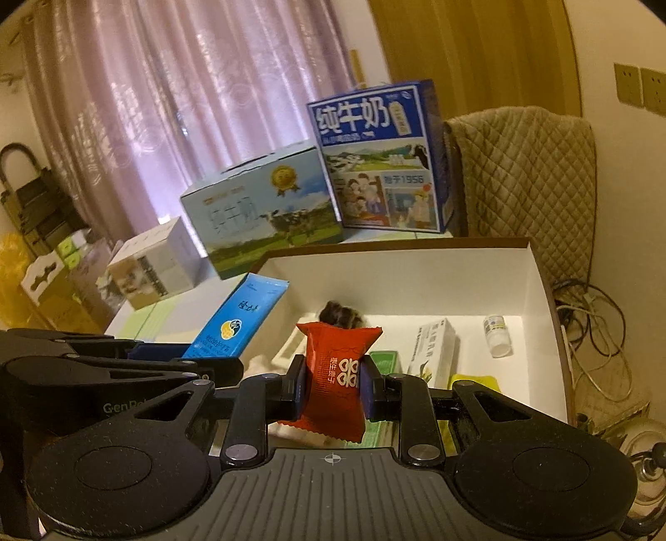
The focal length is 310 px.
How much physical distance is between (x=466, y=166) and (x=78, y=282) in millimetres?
1413

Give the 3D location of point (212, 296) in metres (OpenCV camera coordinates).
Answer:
(-0.239, 0.015, 0.598)

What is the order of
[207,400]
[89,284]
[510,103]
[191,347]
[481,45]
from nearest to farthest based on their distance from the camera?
[207,400] → [191,347] → [481,45] → [510,103] → [89,284]

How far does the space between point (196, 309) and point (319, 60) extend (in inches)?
45.99

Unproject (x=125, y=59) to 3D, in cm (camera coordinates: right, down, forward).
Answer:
(-104.4, -115.6, 98.6)

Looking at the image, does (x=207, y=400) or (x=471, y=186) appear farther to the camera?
(x=471, y=186)

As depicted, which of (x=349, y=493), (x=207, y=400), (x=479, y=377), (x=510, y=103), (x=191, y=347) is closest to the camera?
(x=349, y=493)

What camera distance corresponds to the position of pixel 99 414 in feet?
0.27

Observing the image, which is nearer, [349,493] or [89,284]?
[349,493]

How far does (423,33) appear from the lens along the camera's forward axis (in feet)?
1.47

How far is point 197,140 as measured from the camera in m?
1.31

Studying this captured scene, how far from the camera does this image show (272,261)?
1.407ft

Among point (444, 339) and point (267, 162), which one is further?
point (267, 162)

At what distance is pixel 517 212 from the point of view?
0.59 meters

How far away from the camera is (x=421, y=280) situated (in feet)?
1.21

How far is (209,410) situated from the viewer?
0.08 metres

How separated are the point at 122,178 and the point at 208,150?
0.57 metres

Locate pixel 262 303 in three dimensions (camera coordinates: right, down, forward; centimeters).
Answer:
(-5.0, 1.1, 22.1)

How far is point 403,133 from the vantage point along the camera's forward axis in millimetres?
462

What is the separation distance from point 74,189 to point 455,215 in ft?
6.93

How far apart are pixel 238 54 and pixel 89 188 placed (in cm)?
118.4

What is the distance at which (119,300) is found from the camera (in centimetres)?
109.4

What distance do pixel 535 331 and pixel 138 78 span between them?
178.7cm
